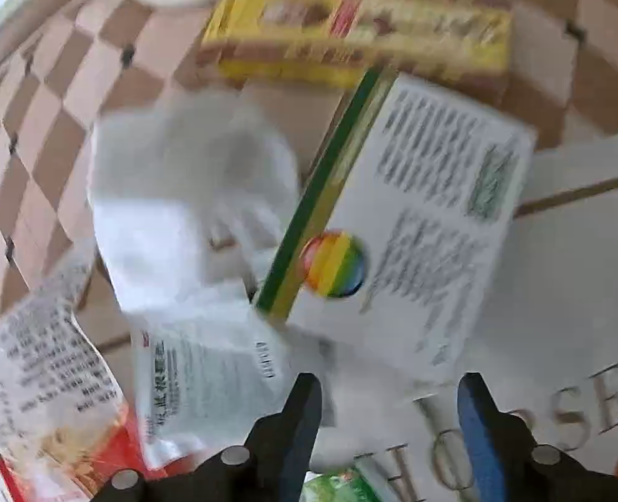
How far into the scene is the spot at 318,107, counting from the camera?
About 192 millimeters

Of the two, the spot at 74,271 and the spot at 283,501, which is closest to the camera?
The spot at 283,501

How far does the spot at 115,52 sit from the spot at 283,501?
About 261 millimeters

The spot at 115,52 further away than the spot at 280,493?
Yes

Tell me how far it is between the spot at 577,90 and the spot at 573,479.
About 230 millimeters

Which is more close to camera, the spot at 573,479 or the spot at 577,90?
The spot at 573,479

